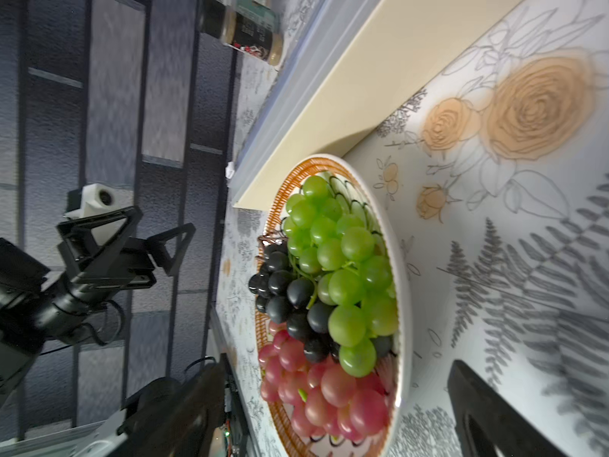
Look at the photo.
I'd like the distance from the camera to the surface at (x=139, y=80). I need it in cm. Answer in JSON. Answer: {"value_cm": 63.9}
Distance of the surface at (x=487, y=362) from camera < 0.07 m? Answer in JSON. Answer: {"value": false}
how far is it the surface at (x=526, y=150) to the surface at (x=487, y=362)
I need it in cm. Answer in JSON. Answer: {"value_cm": 8.8}
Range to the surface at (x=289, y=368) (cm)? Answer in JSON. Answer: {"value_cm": 17.4}
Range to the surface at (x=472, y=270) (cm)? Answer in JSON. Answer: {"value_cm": 11.5}
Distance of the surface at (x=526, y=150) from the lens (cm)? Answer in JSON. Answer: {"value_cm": 9.8}
